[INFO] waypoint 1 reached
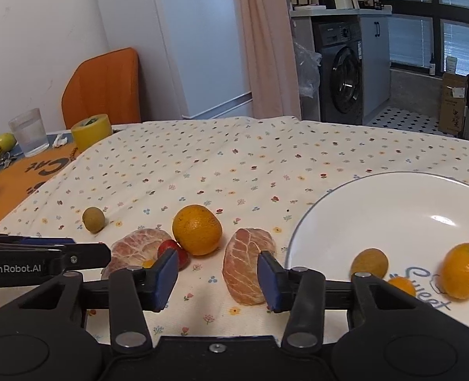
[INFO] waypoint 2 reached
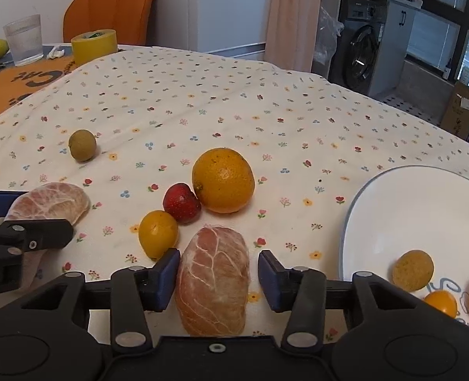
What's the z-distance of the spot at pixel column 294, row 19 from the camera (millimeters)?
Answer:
~978 mm
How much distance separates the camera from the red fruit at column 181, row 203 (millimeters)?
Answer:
~178 mm
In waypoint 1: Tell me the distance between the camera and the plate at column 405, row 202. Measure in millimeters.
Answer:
~221 mm
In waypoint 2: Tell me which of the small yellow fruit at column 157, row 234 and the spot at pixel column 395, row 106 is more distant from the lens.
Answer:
the spot at pixel column 395, row 106
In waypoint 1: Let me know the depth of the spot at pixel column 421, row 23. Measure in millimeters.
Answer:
~1819 mm
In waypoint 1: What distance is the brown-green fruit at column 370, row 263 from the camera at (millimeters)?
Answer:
~177 mm
